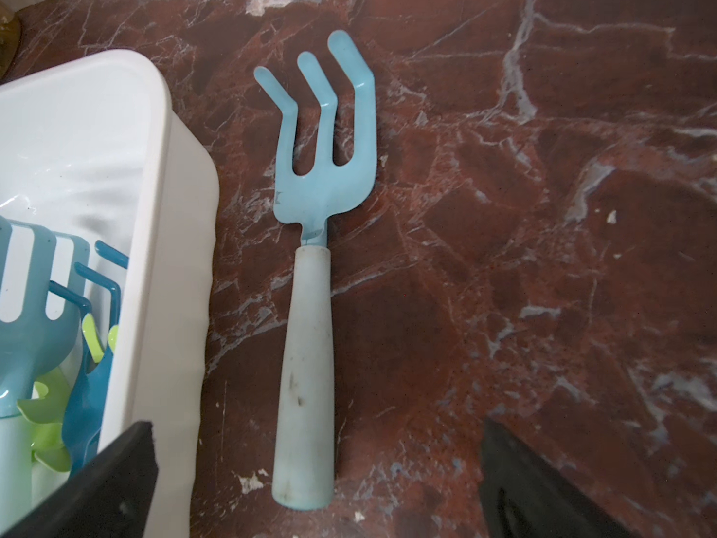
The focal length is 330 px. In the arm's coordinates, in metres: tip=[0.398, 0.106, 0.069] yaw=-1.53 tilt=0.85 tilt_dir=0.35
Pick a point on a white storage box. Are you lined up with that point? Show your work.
White storage box: pixel (170, 237)
Where the gripper would land, going straight down: (358, 412)
Gap right in the picture ~ -0.067 m
Gap up in the picture ~ 0.066 m
Picture right, in the arm's axes = (cos(yaw), sin(yaw)) = (cos(-1.53), sin(-1.53)) = (0.041, -0.999)
Picture up, in the arm's axes = (-sin(yaw), cos(yaw)) = (0.999, 0.041)
Move = gap right * picture right + gap up * picture up = -0.067 * (0.041, -0.999) + 0.066 * (0.999, 0.041) = (0.063, 0.070) m
New position = tip + move = (0.398, 0.106) + (0.063, 0.070) = (0.461, 0.176) m
Length of the move = sqrt(0.063**2 + 0.070**2) = 0.094 m
Lined up (within 0.02 m)? 0.094 >= 0.02, so no
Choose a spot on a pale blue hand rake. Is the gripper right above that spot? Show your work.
Pale blue hand rake: pixel (11, 351)
Where the gripper would land, going straight down: (358, 412)
Gap right in the picture ~ -0.176 m
Gap up in the picture ~ 0.023 m
Picture right, in the arm's axes = (cos(yaw), sin(yaw)) = (cos(-1.53), sin(-1.53)) = (0.041, -0.999)
Picture up, in the arm's axes = (-sin(yaw), cos(yaw)) = (0.999, 0.041)
Move = gap right * picture right + gap up * picture up = -0.176 * (0.041, -0.999) + 0.023 * (0.999, 0.041) = (0.016, 0.177) m
New position = tip + move = (0.398, 0.106) + (0.016, 0.177) = (0.414, 0.283) m
Length of the move = sqrt(0.016**2 + 0.177**2) = 0.178 m
Lined up (within 0.02 m)? 0.178 >= 0.02, so no
